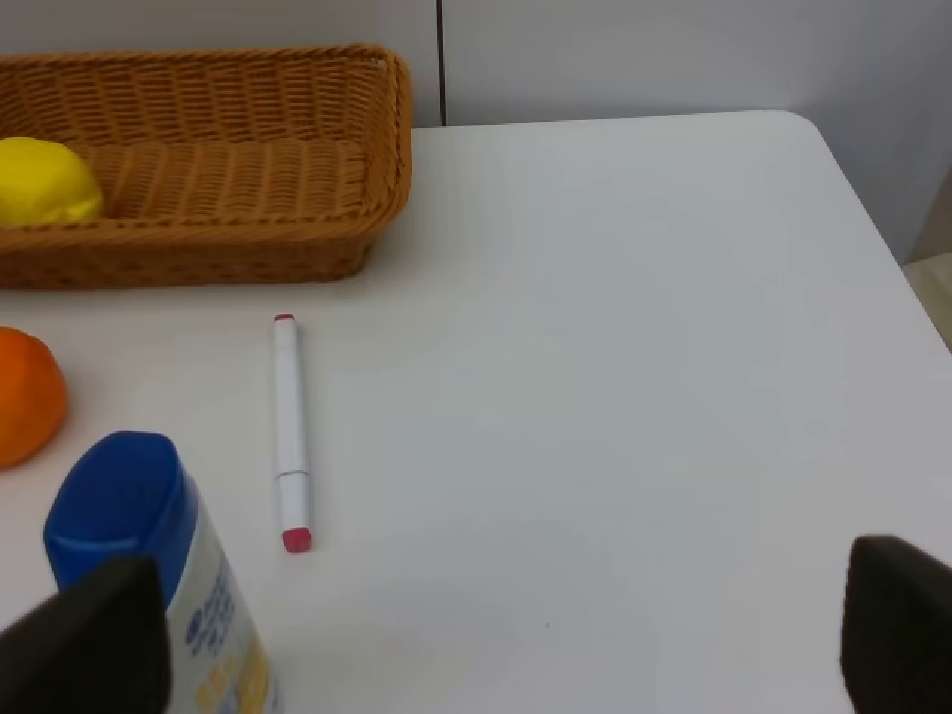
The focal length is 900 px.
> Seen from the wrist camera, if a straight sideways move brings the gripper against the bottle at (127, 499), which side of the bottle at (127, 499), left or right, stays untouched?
Left.
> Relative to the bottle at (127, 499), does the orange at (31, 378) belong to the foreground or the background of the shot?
The background.
